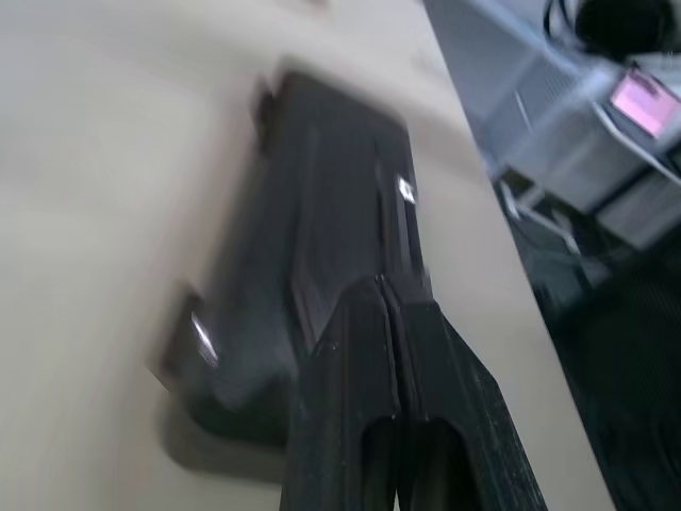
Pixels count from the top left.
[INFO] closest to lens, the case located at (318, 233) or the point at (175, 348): The point at (175, 348).
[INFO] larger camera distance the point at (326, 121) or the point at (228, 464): The point at (326, 121).
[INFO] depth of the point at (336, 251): 0.16 m.
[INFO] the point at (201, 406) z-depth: 0.11 m.
